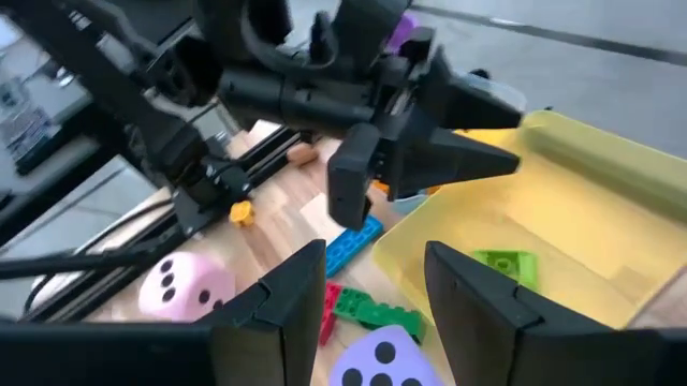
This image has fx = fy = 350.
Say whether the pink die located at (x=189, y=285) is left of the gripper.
Yes.
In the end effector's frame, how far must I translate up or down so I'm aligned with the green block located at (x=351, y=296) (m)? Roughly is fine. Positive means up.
-0.18
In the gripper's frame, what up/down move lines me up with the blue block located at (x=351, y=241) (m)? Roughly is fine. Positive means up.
-0.15
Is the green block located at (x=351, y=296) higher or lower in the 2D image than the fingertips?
Lower.
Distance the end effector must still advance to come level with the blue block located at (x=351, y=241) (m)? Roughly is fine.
0.29
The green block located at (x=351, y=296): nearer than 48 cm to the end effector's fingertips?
Yes.
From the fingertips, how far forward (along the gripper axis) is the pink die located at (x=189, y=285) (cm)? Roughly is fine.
24
